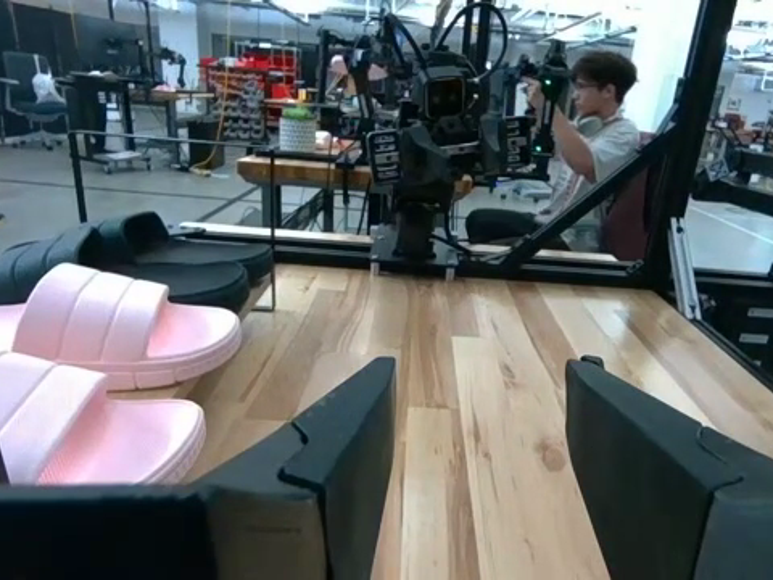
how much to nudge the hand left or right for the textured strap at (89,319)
0.236 meters to the left
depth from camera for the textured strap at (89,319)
0.331 meters
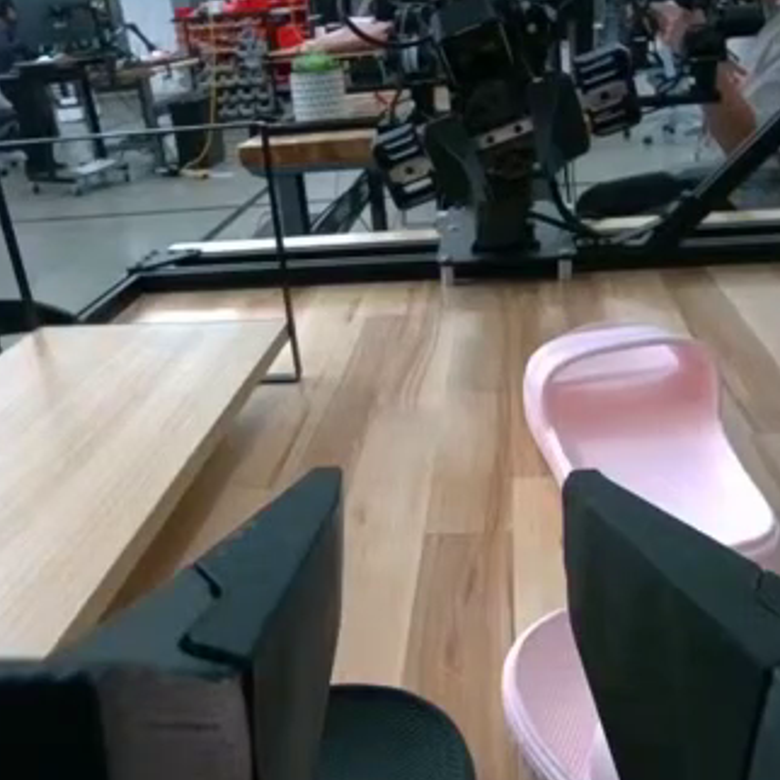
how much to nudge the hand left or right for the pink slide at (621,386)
0.117 meters to the right
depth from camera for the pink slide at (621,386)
0.441 meters
